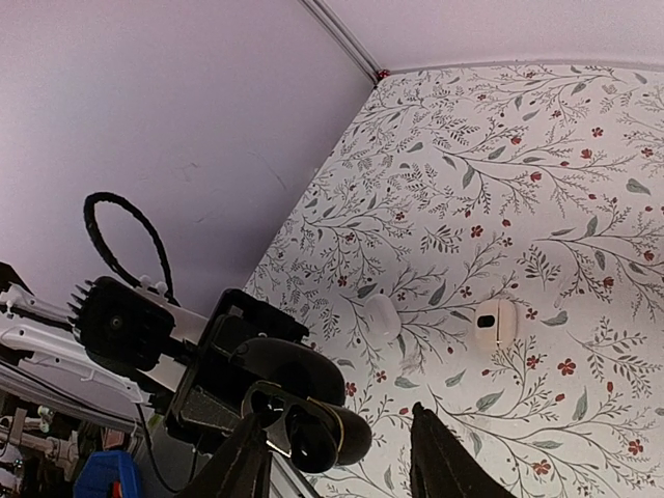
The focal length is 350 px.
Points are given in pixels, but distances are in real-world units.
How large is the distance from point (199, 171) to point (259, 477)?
65.1 centimetres

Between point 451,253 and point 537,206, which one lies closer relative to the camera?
point 537,206

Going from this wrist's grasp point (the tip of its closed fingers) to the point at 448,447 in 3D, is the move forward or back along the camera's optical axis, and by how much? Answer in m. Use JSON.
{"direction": "back", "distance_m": 0.024}

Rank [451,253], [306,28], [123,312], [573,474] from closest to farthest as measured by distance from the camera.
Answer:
[123,312] < [573,474] < [451,253] < [306,28]

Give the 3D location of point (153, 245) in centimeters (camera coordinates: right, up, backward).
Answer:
(-35.0, 0.3, -62.7)

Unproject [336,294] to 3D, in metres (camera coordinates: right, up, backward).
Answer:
(0.005, -0.069, -0.514)

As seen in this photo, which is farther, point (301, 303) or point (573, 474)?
point (301, 303)

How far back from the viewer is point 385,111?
0.672m

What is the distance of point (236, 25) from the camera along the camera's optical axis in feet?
1.963

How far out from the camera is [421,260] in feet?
1.460

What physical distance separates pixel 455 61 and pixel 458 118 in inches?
6.94

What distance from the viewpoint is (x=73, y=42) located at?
433 mm

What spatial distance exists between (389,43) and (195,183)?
0.504 meters

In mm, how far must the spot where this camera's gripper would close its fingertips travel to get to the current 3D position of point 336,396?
14

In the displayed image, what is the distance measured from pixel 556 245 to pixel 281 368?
34.0 cm

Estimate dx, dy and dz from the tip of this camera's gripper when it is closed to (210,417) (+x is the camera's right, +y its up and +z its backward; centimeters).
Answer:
(-6.4, -3.4, -6.4)

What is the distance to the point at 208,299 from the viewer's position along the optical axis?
727 mm

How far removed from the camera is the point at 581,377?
0.833 feet

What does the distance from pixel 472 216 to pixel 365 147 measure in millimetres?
293

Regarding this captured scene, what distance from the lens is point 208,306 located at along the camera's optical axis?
2.398 ft

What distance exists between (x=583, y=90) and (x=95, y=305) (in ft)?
1.909

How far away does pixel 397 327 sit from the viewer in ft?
1.354

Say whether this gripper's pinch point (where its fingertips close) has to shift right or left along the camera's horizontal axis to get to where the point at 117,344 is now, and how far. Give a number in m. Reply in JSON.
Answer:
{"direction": "left", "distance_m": 0.108}

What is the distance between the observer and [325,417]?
0.101 m

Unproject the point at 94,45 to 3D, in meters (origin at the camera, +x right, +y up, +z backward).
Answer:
(-0.425, 0.359, -0.459)

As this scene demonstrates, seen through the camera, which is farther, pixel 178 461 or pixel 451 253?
pixel 178 461

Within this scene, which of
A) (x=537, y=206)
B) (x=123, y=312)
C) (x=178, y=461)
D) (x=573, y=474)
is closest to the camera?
(x=123, y=312)
